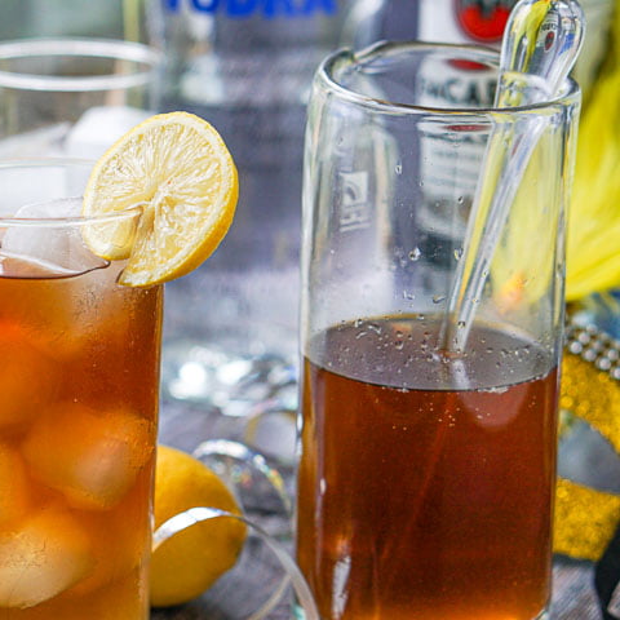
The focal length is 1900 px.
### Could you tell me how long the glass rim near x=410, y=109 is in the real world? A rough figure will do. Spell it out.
seventy-seven millimetres

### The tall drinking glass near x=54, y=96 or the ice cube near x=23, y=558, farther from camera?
the tall drinking glass

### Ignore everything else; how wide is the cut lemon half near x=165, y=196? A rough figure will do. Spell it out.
fifty millimetres

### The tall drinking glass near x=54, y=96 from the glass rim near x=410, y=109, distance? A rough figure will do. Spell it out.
two hundred twenty-four millimetres

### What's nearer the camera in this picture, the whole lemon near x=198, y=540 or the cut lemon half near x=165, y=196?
the cut lemon half

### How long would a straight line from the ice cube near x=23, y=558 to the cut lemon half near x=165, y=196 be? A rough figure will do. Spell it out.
one hundred eleven millimetres

